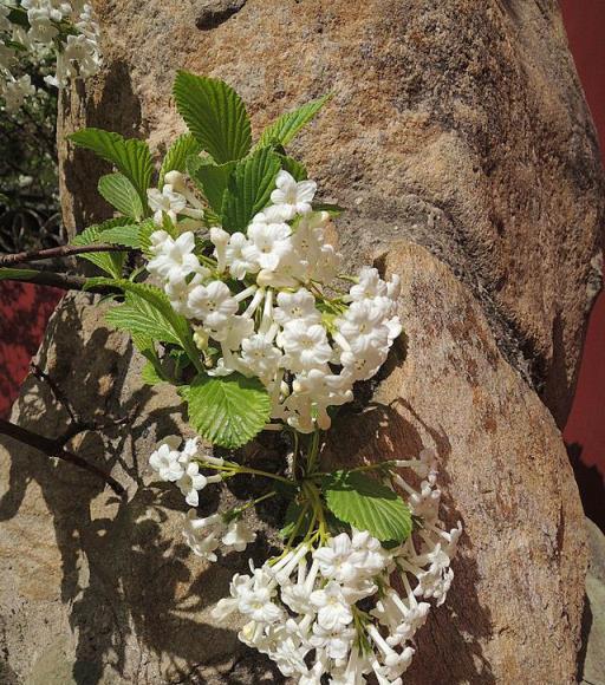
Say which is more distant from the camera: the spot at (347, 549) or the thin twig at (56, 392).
Between the spot at (347, 549) and the thin twig at (56, 392), the object deeper in the scene is the thin twig at (56, 392).
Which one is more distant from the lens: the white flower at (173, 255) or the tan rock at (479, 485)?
Looking at the white flower at (173, 255) and the tan rock at (479, 485), the one further back is the tan rock.
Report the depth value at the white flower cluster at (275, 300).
The picture puts the white flower cluster at (275, 300) at a depth of 40.8 centimetres.
